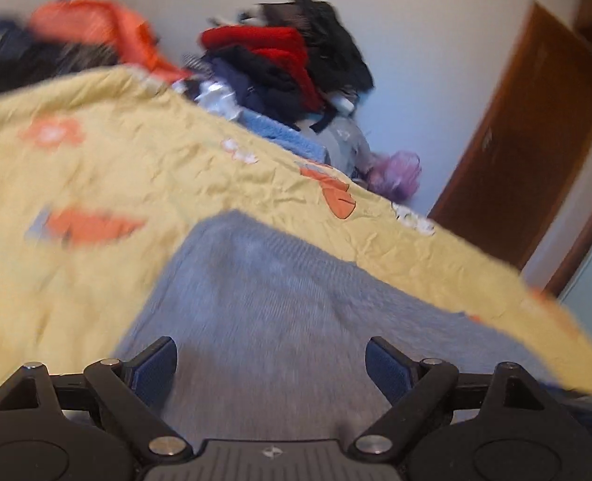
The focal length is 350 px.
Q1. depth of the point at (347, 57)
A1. 179.4 cm

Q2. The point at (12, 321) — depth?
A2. 13.2 cm

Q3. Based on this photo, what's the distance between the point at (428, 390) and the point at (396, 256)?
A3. 38.4 cm

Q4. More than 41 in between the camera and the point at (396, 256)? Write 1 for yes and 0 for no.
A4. 0

